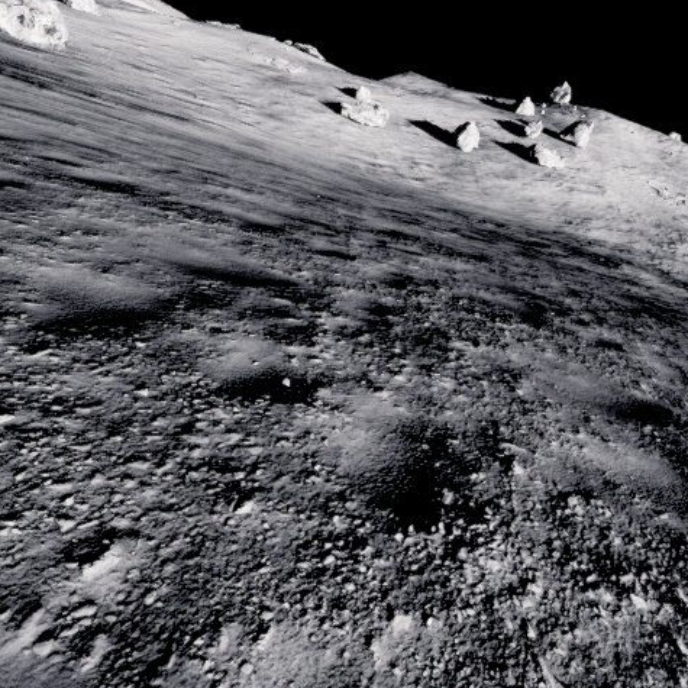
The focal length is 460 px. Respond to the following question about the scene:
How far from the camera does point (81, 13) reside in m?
34.1

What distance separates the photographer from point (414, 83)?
70.8 metres

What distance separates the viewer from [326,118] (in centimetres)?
3442

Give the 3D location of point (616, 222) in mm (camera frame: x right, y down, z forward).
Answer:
(18940, -8467, 33424)

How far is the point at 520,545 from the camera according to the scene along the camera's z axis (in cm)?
226

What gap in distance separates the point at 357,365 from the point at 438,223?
12134 millimetres

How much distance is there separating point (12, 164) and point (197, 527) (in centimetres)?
588

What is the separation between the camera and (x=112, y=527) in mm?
1606

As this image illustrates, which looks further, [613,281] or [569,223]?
[569,223]

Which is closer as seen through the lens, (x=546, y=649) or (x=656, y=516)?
(x=546, y=649)

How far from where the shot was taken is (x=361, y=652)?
1.51m

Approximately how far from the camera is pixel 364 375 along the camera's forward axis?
3.38m

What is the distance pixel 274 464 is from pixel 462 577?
96cm

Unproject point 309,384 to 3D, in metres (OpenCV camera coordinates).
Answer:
(-0.23, 0.27, 3.01)

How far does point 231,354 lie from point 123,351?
2.17 feet

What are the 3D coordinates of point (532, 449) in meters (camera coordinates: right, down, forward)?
(1.27, 0.72, 3.18)

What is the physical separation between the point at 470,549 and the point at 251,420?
1.24m

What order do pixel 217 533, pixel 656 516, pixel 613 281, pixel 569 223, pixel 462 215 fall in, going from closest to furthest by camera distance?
pixel 217 533 < pixel 656 516 < pixel 613 281 < pixel 462 215 < pixel 569 223

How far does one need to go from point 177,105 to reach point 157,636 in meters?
26.8

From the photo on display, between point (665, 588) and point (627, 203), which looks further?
point (627, 203)

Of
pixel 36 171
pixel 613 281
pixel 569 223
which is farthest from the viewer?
pixel 569 223

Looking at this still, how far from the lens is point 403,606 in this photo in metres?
1.72

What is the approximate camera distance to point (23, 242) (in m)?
3.52
